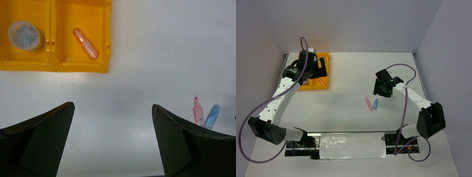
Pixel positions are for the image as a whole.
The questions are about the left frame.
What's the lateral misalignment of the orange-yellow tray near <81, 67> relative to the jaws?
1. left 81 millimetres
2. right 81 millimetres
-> 1
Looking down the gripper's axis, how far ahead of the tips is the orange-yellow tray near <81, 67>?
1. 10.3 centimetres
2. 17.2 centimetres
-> 2
